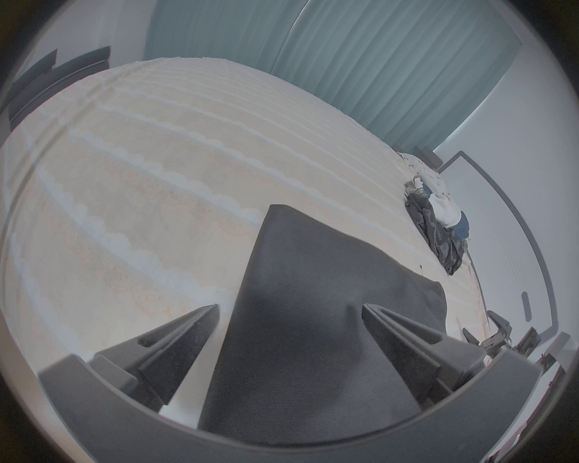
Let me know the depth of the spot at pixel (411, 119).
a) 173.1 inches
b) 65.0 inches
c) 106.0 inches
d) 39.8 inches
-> d
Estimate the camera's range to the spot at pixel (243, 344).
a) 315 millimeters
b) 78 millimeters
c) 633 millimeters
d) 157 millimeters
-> b
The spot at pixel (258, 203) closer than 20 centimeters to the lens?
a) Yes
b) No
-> a
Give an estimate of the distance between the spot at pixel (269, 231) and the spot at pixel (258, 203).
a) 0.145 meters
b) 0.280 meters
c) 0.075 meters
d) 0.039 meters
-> d
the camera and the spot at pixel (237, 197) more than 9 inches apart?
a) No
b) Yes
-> a
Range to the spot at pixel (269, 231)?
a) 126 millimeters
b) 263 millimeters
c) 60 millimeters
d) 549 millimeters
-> a
